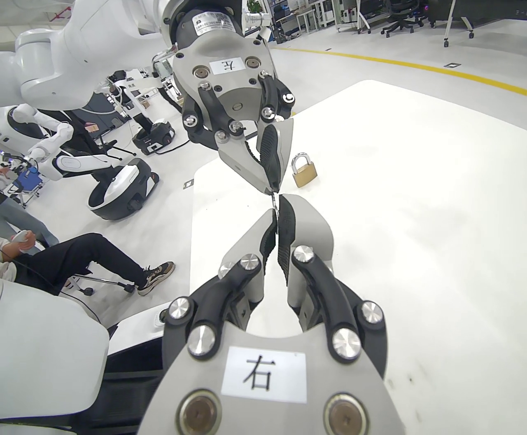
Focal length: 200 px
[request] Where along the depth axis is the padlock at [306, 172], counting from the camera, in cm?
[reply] Around 36.4 cm
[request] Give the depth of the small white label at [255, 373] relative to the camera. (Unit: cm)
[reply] Around 5.0 cm
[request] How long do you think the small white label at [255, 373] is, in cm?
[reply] Around 2.1 cm
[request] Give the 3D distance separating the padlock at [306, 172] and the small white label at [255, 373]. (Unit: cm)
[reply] Around 34.2 cm
